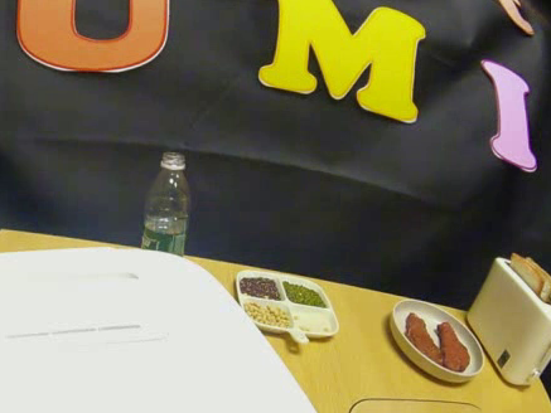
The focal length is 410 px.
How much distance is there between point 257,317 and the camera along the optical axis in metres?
0.503

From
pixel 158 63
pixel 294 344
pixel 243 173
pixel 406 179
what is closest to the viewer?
pixel 294 344

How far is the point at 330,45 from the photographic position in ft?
2.321

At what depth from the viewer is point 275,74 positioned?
0.705 m

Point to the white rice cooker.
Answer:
(78,378)

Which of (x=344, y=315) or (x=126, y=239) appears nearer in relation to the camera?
(x=344, y=315)

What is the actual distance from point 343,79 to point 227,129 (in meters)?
0.260

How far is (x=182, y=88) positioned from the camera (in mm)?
665

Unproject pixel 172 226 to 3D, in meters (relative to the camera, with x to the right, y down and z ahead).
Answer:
(-0.131, 0.028, 0.497)

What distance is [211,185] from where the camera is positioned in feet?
2.343

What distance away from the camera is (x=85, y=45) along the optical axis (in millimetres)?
601

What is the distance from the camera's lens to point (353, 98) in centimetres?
74.8

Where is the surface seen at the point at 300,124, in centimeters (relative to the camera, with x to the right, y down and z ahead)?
(5.8, -17.0, 73.6)

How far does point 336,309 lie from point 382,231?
0.286m

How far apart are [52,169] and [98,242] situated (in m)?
0.174

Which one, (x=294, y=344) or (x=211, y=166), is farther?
(x=211, y=166)

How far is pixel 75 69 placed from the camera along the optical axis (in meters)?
0.602

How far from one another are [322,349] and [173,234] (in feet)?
0.835
